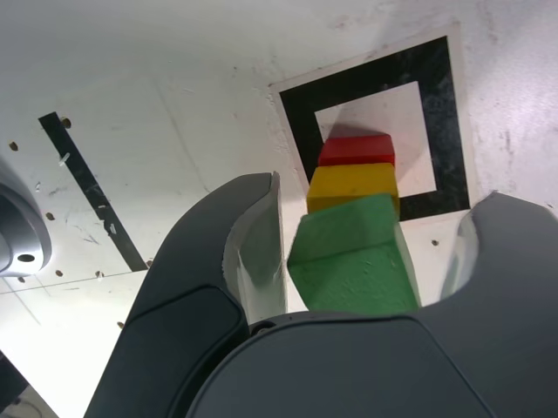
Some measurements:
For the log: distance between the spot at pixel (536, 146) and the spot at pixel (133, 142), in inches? 10.4 inches
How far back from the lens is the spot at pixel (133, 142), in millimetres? 255 millimetres
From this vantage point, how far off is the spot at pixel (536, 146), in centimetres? 19.4 centimetres
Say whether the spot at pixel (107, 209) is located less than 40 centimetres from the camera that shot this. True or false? true
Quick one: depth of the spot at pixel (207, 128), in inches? 9.3 inches
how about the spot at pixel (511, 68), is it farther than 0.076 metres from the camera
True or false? true
